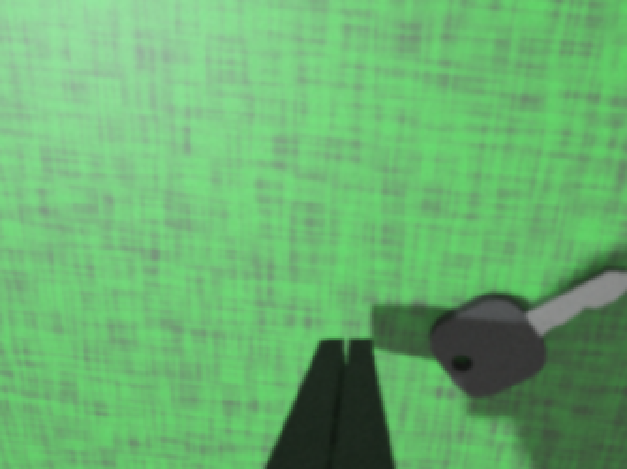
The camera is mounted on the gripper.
I want to know how far the point at 177,6 is from the camera.
9.0 cm.
Using depth, how far is the key at pixel 513,331 from the point at 344,87?
5.4 cm.
distance the point at 177,6 and the point at 490,417
9.8 cm.
the point at 599,355 further than 7.2 cm from cam
(Y/N)
Y.
